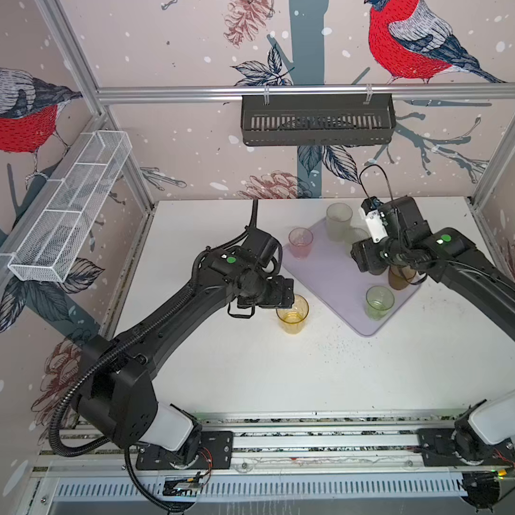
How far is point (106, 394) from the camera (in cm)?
44.5
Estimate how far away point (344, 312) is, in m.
0.950
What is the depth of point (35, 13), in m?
0.763
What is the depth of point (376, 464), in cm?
73.2
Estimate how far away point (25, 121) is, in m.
0.733
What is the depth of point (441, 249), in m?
0.549
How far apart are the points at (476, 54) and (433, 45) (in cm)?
11.8
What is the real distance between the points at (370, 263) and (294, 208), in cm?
58.5
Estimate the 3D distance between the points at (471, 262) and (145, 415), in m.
0.505
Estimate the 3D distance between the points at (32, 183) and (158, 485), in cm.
69.4
